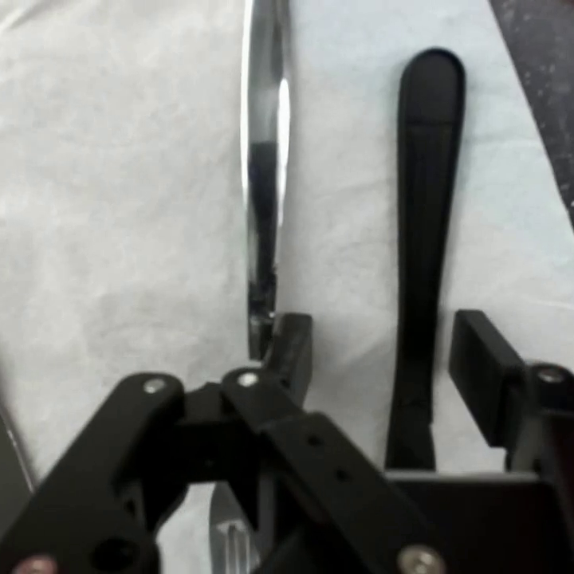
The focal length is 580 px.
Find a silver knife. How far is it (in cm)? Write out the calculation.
Position in the image: (268, 33)
Edges: (242, 180), (285, 180)
Size in pixels = 285 − 242 = 43 px
Real size ≈ 1.1 cm
Distance from the camera = focal length × real size / size in pixels = 580 × 1.1 / 43 = 14.8 cm
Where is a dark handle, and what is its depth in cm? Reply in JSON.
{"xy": [430, 106], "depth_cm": 14.8}
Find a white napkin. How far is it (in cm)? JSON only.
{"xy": [69, 96], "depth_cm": 14.2}
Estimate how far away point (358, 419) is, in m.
0.17
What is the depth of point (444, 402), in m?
0.17
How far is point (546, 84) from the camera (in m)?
0.16
